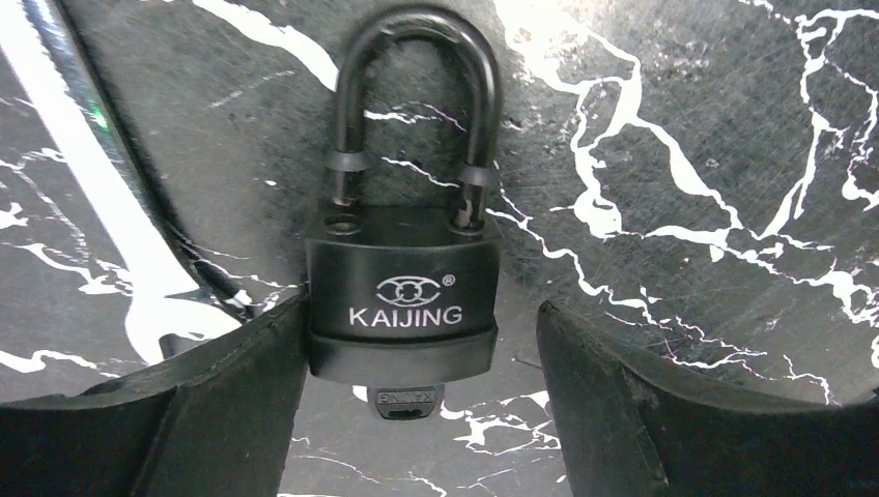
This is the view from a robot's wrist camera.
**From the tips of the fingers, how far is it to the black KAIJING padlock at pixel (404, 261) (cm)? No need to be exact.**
4 centimeters away.

